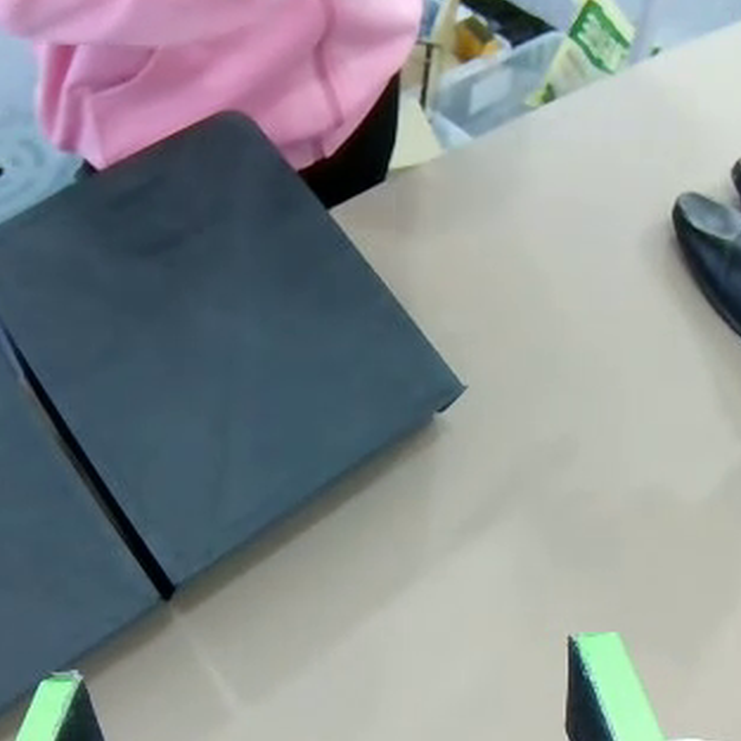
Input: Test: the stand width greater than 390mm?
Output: No
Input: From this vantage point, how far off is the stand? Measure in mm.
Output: 511mm
